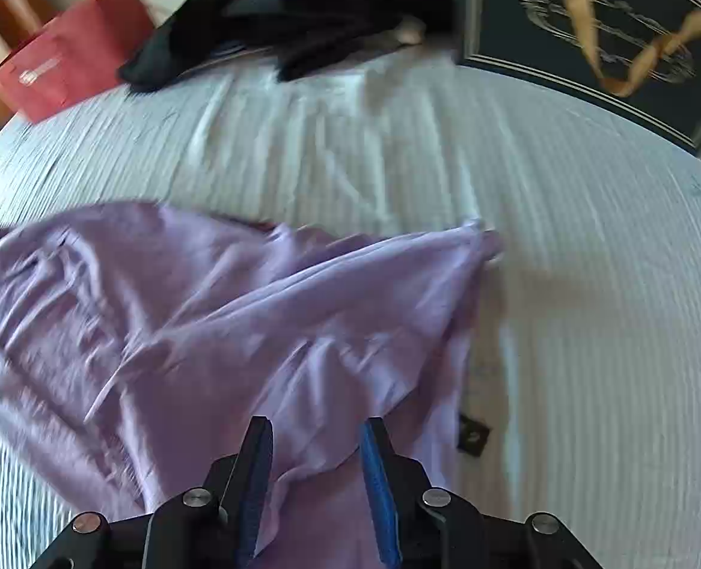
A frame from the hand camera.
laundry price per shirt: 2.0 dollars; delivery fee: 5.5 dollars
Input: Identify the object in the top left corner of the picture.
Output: It is a red bag or box with a small light-coloured mark on it.
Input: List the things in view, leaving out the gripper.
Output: Purple cloth, red bag or box, black fabric, dark bag or box with a tan ribbon, small dark tag
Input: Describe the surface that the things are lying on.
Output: A pale, wrinkled fabric cover
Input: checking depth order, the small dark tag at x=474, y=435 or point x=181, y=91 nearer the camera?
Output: small dark tag at x=474, y=435
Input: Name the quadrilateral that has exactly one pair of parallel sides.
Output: A trapezoid (trapezium)
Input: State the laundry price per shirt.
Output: 2.0 dollars
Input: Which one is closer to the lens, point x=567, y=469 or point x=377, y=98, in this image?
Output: point x=567, y=469
